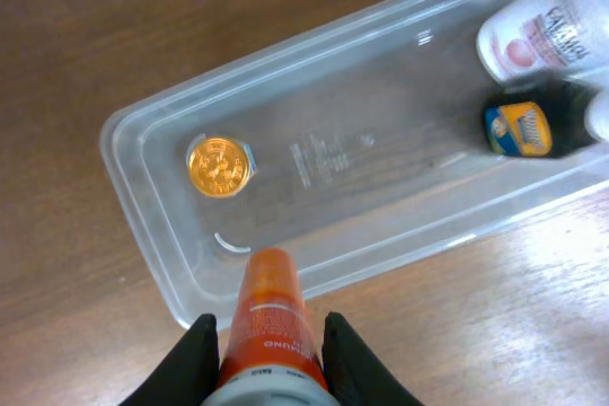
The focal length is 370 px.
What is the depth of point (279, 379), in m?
0.067
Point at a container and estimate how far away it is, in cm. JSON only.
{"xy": [380, 186], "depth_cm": 29.7}
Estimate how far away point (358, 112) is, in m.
0.290
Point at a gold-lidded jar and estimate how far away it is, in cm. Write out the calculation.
Location: (220, 162)
Edge pixels: (221, 137), (221, 197)
Size in pixels = 197 - 137 = 60 px
Physical size ≈ 3.9 cm
Distance from the camera = focal length * physical size / size in pixels = 370 * 3.9 / 60 = 24.1 cm
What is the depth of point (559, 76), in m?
0.225
